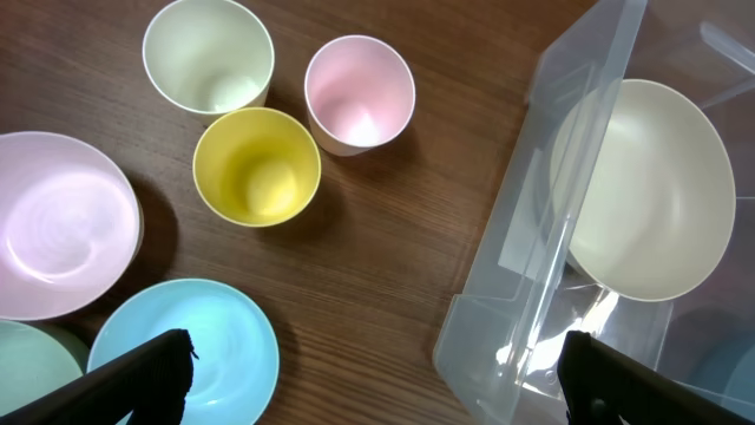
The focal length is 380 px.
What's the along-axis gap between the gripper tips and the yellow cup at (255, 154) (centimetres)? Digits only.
23
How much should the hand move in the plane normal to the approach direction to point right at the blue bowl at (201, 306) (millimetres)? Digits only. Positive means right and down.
(-139, 125)
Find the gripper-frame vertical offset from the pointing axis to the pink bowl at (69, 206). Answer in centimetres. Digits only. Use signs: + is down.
5
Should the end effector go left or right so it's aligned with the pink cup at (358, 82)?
left
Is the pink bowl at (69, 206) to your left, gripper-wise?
Yep.
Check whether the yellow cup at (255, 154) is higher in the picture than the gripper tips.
Yep.
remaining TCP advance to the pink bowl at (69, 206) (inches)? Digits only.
7
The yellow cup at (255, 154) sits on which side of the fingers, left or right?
left
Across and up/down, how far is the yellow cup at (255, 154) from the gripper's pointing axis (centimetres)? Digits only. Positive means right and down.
(-10, 2)
